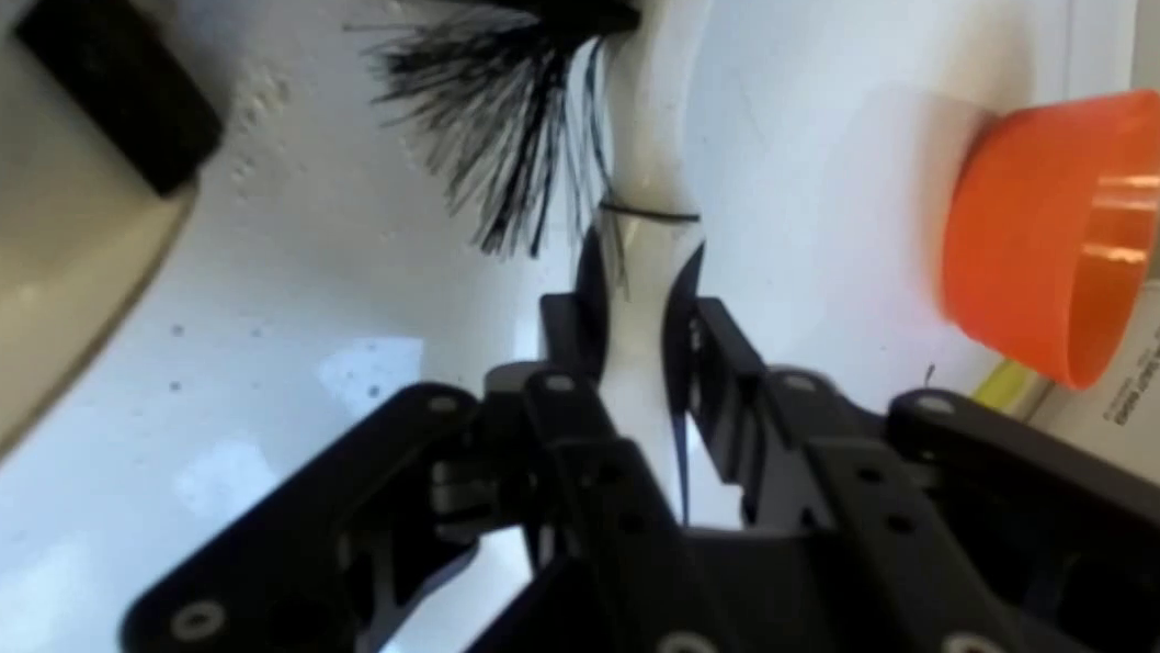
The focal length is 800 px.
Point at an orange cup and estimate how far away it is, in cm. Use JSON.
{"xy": [1024, 237], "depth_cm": 28.9}
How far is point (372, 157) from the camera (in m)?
0.156
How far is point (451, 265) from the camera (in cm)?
17.4
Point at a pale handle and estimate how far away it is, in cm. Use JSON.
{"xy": [657, 114], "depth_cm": 14.7}
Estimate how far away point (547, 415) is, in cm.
11.8
